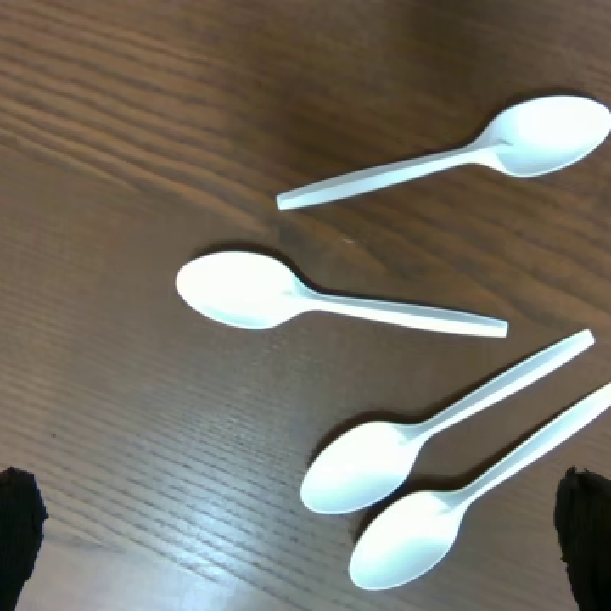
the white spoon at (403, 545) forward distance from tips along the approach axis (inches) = 4.9
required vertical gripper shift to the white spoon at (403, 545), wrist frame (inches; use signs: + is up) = -6.2
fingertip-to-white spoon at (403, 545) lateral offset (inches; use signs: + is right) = +2.2
